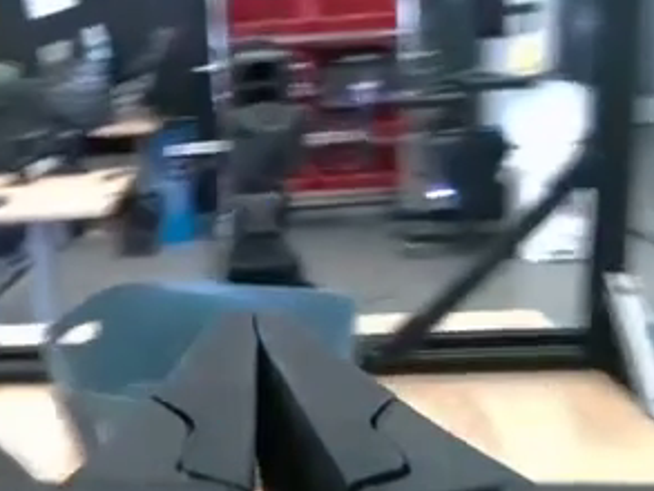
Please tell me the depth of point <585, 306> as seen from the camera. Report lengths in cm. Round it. 84 cm
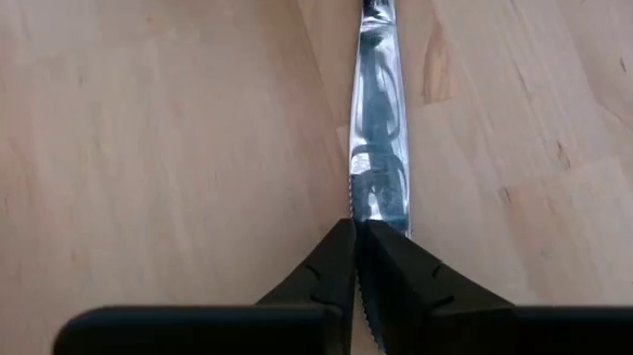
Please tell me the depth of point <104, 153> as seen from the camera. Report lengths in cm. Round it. 8 cm
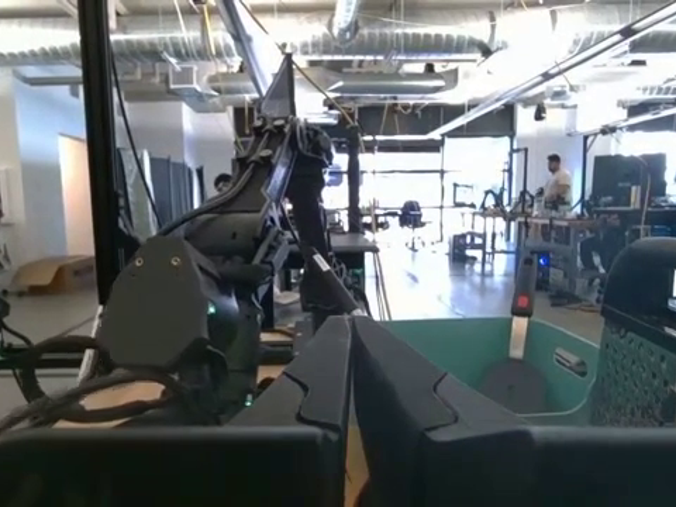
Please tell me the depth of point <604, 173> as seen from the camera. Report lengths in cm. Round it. 395 cm
